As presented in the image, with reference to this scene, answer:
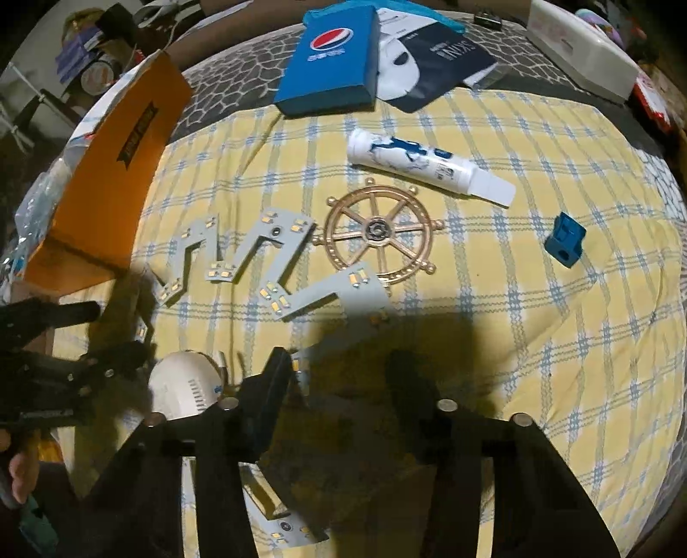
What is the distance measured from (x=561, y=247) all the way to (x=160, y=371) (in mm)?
240

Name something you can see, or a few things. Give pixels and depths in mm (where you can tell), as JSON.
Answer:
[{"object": "bulb dome", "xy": [185, 382], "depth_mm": 113}, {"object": "blue Pepsi box", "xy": [331, 56]}, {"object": "small blue block", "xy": [565, 241]}, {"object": "white case", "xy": [580, 47]}, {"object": "face mask sachet", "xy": [434, 56]}, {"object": "white tube", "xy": [430, 163], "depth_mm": 132}]

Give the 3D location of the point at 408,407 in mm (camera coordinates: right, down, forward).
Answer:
(23, 39, 76)

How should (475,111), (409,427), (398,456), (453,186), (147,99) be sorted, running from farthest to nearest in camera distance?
1. (147,99)
2. (475,111)
3. (453,186)
4. (398,456)
5. (409,427)

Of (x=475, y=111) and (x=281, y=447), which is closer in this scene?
(x=281, y=447)

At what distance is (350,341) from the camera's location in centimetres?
13.0

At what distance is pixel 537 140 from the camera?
0.139 m

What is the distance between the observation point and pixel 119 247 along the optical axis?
0.576 feet

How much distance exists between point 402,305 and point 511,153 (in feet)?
0.454

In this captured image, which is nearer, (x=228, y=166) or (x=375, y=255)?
(x=375, y=255)

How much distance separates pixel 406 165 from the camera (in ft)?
0.455

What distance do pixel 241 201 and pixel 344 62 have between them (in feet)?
0.459

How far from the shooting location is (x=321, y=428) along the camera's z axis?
0.393 feet

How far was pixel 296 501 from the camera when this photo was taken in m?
0.108

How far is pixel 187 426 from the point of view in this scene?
64mm

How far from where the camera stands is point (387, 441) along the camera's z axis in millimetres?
112

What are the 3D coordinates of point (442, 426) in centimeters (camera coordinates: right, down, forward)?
(3.1, 4.2, 6.7)

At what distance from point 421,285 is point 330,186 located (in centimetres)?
8.4
